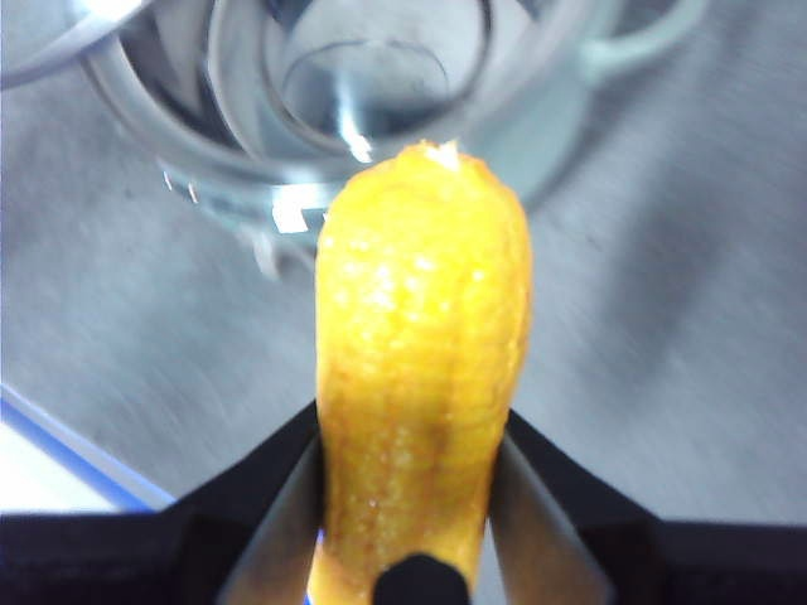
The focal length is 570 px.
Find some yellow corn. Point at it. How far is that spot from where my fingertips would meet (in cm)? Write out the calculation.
Where the fingertips would meet: at (418, 437), depth: about 12.3 cm
Yellow corn: at (419, 380), depth: about 9.2 cm
Forward = object depth - fingertip depth = 9.2 - 12.3 = -3.1 cm
Right of the fingertips: about 0.0 cm
Down from the fingertips: about -1.7 cm
Distance = sqrt(forward^2 + right^2 + down^2) = sqrt((-3.1)^2 + 0.0^2 + (-1.7)^2) = 3.5 cm
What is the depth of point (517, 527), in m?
0.101
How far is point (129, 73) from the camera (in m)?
0.246
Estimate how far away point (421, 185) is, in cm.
9.4
